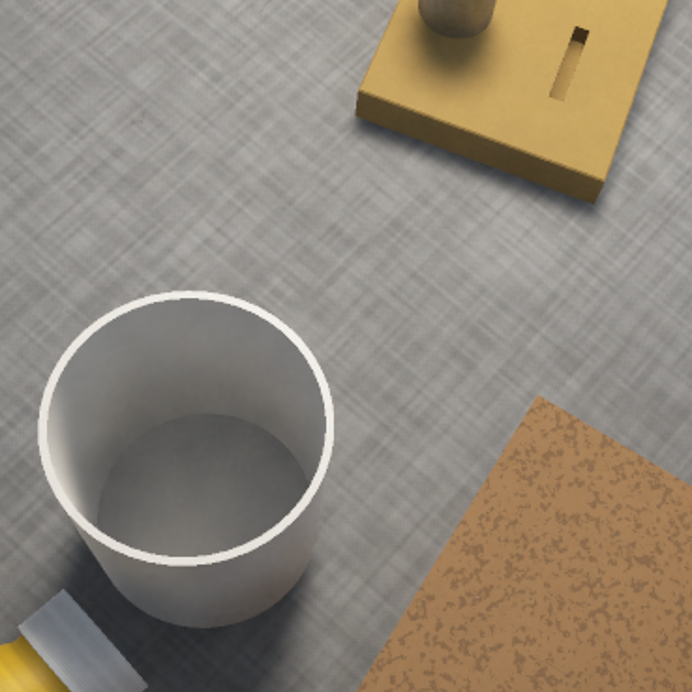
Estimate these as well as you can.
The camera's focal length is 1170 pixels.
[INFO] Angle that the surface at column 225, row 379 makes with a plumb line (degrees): 1
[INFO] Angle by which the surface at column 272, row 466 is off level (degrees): 0
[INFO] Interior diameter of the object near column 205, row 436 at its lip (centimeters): 5.8
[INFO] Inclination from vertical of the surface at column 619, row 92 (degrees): 90
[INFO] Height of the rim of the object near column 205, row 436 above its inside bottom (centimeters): 7.0
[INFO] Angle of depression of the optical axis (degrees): 66
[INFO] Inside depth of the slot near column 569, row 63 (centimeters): 0.6
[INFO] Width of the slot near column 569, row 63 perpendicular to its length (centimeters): 0.5
